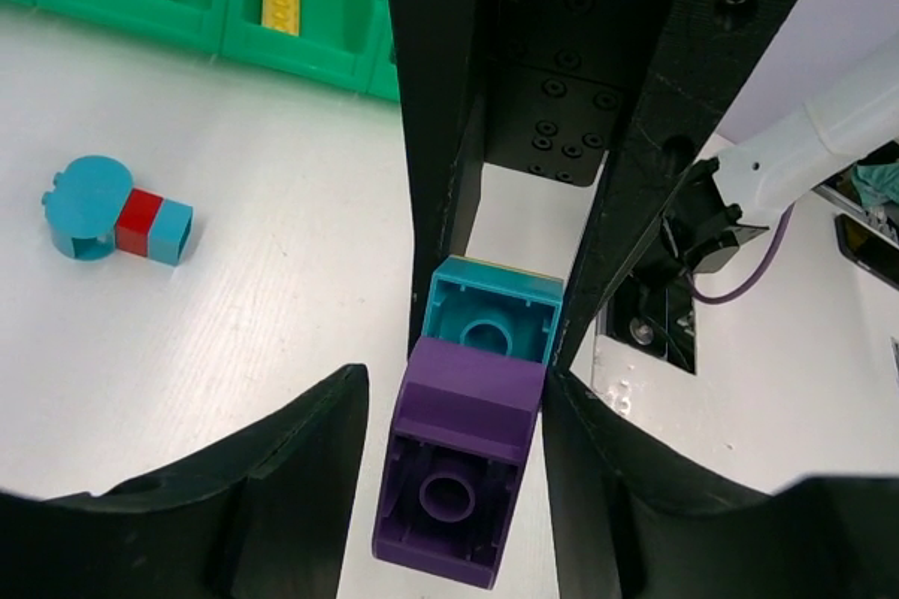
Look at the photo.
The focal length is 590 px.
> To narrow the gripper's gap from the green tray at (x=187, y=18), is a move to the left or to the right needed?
left
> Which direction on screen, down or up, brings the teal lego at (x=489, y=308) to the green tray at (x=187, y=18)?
up
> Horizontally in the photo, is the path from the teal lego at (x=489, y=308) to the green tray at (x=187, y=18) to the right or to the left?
left
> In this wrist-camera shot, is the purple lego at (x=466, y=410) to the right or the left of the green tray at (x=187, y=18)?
right
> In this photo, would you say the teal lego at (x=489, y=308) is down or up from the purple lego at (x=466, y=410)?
up
